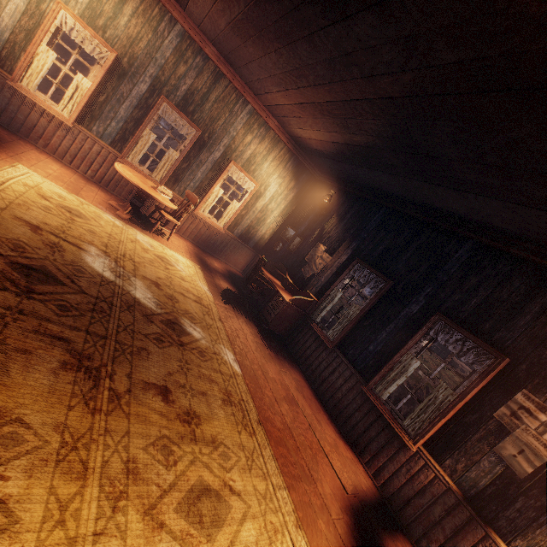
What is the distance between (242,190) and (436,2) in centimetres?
5108

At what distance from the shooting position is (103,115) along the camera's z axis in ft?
18.9

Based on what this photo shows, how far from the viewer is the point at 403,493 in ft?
11.7

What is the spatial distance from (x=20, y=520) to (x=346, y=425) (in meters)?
4.17

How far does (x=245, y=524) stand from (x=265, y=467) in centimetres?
60

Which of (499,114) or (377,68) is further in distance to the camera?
(377,68)

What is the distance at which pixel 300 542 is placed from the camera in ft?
7.34

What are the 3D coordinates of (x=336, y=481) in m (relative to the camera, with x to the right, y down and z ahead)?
(0.76, 2.50, 3.29)

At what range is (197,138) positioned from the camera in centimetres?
656

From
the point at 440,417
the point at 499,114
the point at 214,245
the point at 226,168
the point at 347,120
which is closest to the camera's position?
the point at 499,114

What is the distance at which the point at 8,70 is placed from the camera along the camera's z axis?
4965mm

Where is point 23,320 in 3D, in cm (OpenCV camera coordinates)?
(-196, 37, 214)

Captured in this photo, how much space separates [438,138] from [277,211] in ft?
17.7

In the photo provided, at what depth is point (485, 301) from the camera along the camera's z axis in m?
3.97

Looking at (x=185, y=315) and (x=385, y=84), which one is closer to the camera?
(x=385, y=84)

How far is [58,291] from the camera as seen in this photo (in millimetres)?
2648

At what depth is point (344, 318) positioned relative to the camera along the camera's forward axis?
212 inches

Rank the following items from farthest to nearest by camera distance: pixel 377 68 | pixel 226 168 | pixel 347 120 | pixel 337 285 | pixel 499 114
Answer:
pixel 226 168
pixel 337 285
pixel 347 120
pixel 377 68
pixel 499 114

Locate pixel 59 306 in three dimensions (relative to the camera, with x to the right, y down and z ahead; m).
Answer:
(-1.96, 0.30, 2.50)

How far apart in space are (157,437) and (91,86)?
6.57 meters

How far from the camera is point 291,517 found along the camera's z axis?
2373 millimetres

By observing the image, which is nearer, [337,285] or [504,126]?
[504,126]

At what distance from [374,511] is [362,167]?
18.6ft
